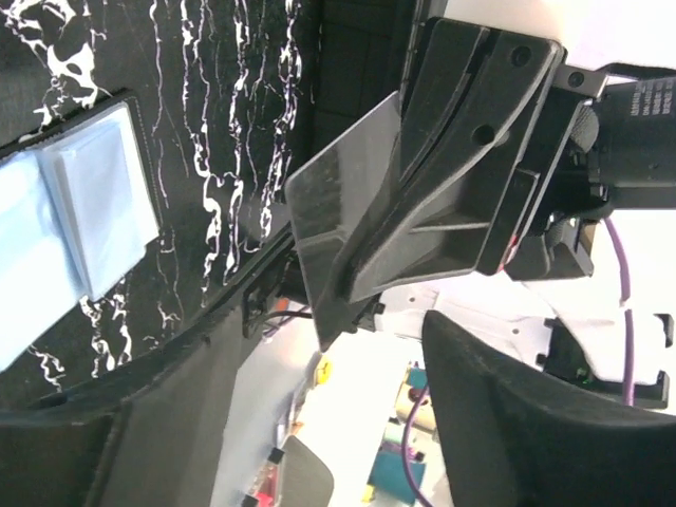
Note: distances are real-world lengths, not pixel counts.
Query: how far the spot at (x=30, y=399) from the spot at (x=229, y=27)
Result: 28.7 centimetres
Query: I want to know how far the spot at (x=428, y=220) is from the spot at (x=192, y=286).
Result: 28.7 centimetres
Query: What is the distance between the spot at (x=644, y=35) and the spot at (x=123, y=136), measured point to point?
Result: 62.9 centimetres
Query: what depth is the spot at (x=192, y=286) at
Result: 41.1 centimetres
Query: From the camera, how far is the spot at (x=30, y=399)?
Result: 26.9 centimetres
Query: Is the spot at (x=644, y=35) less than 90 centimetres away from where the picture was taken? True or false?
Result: True
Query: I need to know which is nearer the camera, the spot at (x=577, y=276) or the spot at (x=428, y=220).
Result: The spot at (x=428, y=220)
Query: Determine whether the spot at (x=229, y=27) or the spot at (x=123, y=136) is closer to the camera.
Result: The spot at (x=123, y=136)
